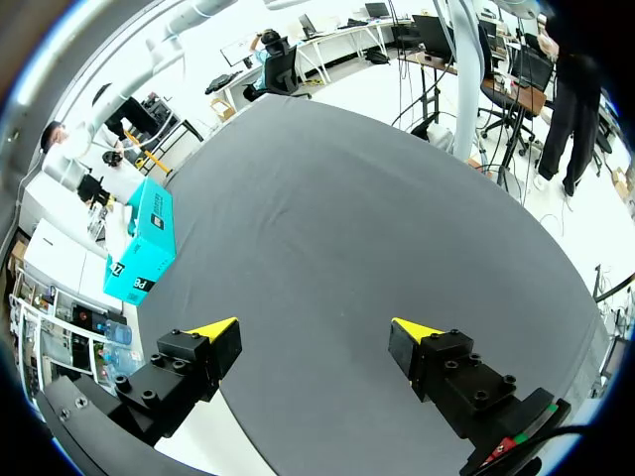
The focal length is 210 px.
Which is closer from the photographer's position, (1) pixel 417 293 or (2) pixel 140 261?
(1) pixel 417 293

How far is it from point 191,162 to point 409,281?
1.010 metres

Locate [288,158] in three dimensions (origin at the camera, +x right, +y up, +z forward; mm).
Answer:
(-73, 227, 524)

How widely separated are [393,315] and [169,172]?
2.666 meters

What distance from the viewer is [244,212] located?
0.486 meters

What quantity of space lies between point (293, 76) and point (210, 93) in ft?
3.727

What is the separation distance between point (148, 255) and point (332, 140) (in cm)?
60.3

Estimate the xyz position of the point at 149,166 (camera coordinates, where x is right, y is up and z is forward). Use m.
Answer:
(-2.635, 1.221, 2.372)

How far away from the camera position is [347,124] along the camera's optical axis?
0.510 meters

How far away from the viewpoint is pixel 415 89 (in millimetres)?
1759

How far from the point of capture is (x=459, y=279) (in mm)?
259

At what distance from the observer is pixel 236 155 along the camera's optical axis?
65.2 centimetres

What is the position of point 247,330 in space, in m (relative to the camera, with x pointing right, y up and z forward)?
(-0.124, -0.160, 0.345)

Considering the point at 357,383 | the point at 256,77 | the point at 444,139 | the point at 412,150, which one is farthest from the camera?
the point at 256,77

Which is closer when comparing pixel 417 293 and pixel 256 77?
pixel 417 293

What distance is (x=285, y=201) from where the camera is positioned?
451 mm

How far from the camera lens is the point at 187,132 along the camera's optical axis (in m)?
2.448

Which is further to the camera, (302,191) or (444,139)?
(444,139)

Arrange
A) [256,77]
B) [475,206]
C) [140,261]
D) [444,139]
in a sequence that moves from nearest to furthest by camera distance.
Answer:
[475,206]
[140,261]
[444,139]
[256,77]

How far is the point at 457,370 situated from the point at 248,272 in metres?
0.396

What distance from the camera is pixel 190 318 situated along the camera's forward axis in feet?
1.329

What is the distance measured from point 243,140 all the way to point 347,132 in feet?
1.385

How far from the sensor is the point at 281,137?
0.593 m
